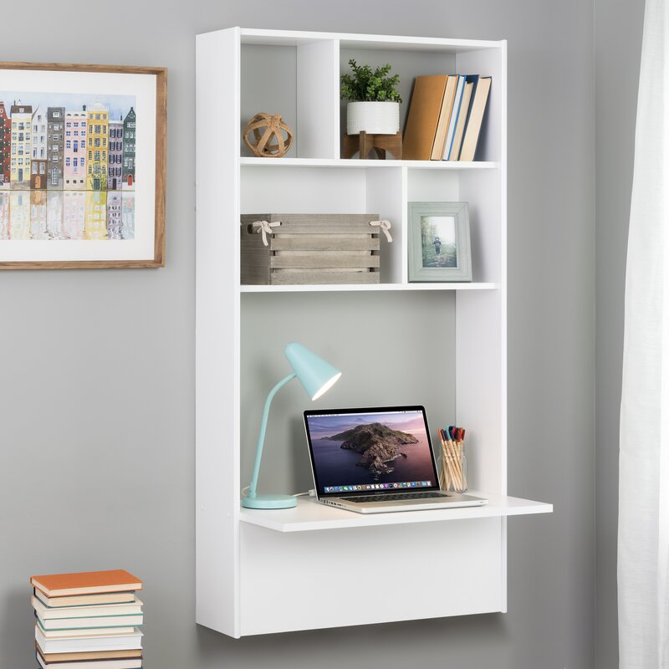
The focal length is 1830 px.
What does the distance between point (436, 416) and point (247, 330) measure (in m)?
0.62

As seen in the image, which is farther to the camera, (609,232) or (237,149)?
(609,232)

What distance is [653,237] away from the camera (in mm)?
4294

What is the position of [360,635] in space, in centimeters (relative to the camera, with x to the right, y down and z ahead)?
(7, 79, 477)

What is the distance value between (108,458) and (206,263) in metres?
0.53

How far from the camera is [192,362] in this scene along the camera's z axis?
452 cm

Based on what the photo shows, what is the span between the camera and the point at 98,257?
14.3 feet

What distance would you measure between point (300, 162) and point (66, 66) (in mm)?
587

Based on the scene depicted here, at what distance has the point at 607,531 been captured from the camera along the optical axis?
506 centimetres

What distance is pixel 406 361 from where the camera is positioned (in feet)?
15.9

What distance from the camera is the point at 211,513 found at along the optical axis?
441 centimetres

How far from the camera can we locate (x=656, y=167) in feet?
14.1

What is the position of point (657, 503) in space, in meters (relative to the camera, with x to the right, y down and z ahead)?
(0.76, 0.40, 4.31)

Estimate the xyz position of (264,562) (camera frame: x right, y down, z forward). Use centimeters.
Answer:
(-16, 54, 431)

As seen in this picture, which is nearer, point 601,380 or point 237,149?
point 237,149

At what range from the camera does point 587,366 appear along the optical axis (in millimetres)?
5106

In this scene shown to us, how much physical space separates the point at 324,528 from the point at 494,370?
0.80 metres

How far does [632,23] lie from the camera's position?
4.80 m

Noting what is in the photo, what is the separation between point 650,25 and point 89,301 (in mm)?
1481

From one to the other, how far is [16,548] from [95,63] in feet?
3.81
